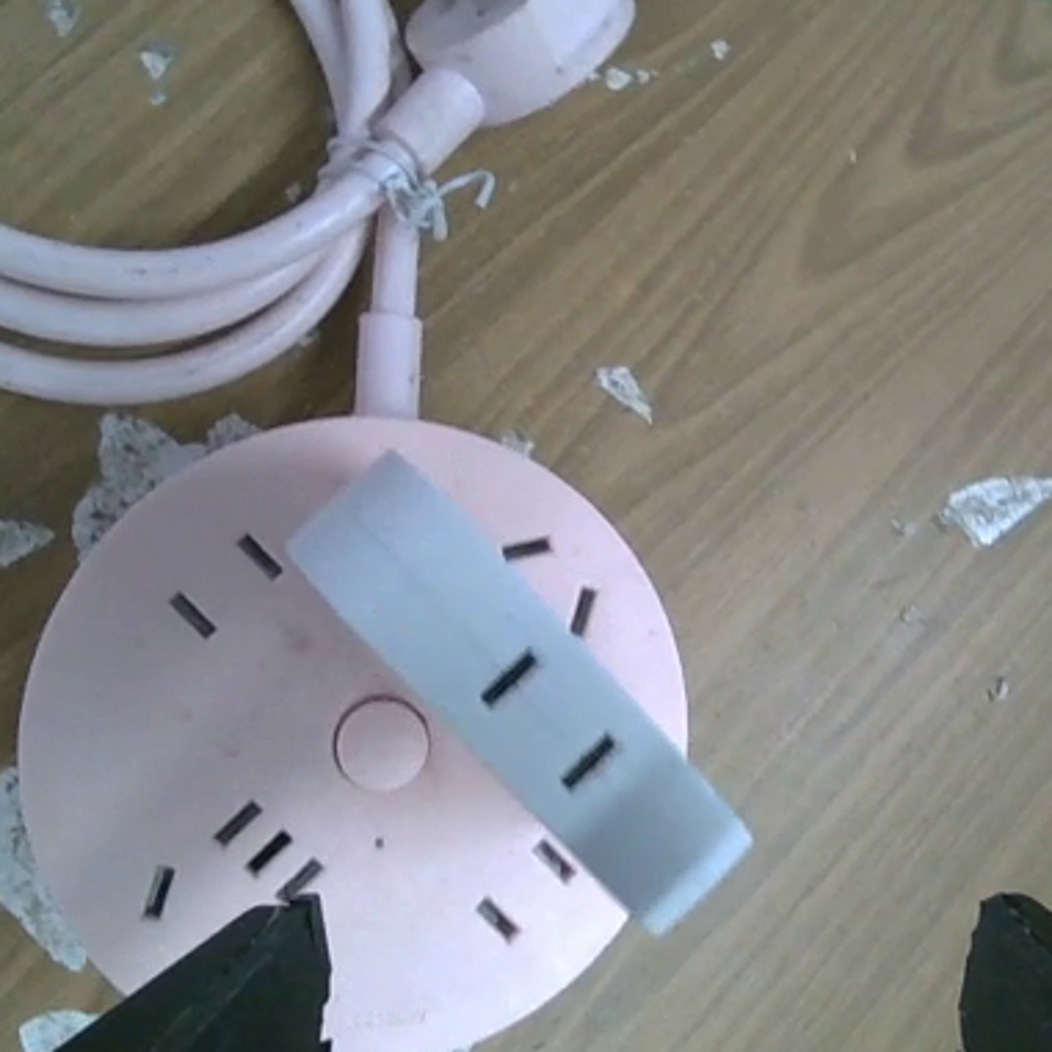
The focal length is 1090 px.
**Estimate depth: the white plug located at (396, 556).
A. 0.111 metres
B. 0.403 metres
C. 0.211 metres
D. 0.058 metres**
A

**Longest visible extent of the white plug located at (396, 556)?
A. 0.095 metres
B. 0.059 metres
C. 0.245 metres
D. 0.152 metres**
B

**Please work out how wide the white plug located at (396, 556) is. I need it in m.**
0.016 metres.

